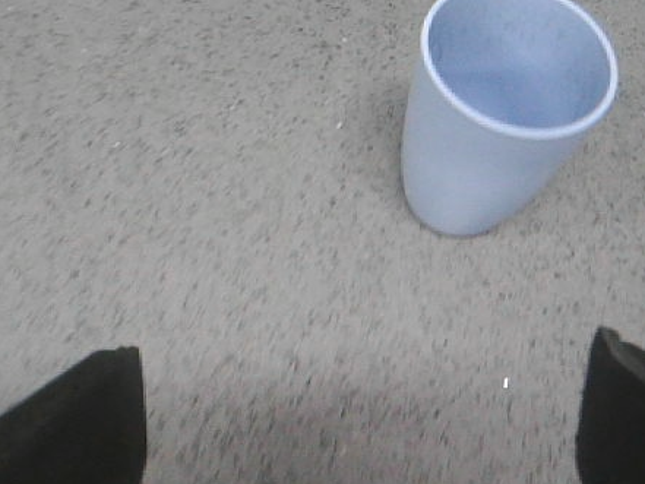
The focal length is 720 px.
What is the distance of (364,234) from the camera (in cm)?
35.1

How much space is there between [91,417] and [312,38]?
34.2cm

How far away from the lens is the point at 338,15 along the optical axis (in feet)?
1.362

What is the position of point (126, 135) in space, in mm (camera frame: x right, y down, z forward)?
(-98, -54, 366)

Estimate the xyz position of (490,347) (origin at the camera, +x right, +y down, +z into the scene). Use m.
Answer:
(0.078, 0.049, 0.329)

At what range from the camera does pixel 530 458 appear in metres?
0.308

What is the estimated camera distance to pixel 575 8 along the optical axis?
0.285 metres

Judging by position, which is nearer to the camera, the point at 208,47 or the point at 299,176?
the point at 299,176

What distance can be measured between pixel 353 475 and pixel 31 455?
0.772 ft

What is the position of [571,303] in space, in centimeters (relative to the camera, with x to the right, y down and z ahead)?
(12.0, 3.0, 34.2)

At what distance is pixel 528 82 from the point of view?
324mm

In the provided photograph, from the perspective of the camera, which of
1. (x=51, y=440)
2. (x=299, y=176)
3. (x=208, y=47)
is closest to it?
(x=51, y=440)

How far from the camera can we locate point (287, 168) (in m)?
0.364

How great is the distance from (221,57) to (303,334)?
164mm

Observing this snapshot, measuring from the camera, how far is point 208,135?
14.55 inches

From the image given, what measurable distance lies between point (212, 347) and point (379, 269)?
0.085 meters

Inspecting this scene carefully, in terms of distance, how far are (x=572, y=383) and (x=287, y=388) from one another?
130mm

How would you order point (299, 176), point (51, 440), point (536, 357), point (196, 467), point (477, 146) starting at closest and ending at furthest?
point (51, 440), point (477, 146), point (196, 467), point (536, 357), point (299, 176)

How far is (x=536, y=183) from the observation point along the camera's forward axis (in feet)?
0.967

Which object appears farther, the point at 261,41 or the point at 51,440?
the point at 261,41

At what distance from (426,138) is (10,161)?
202 millimetres

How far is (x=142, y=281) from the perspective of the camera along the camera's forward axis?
1.086 feet

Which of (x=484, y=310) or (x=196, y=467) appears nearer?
(x=196, y=467)
